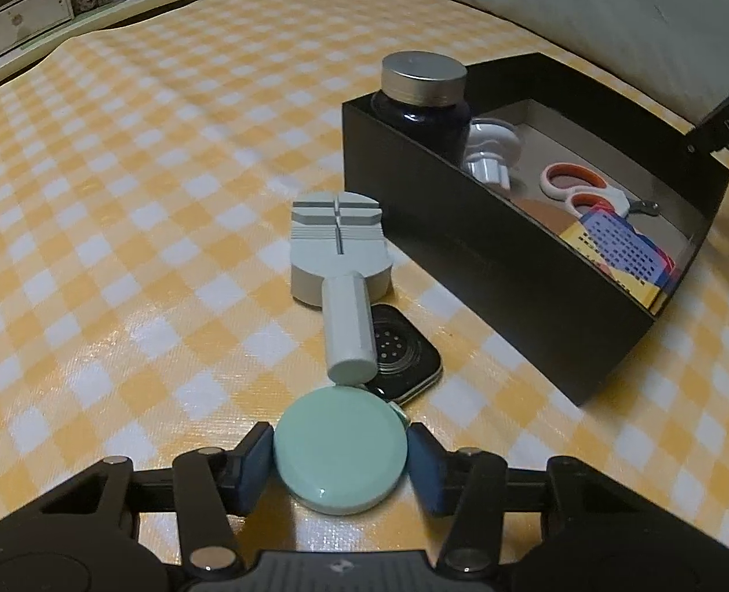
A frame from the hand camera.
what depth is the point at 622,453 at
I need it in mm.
157 mm

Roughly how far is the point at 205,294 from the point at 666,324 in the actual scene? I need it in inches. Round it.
10 in

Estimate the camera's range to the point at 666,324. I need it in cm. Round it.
20 cm

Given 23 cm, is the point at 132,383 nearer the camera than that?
yes

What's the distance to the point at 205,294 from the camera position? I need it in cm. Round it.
20 cm

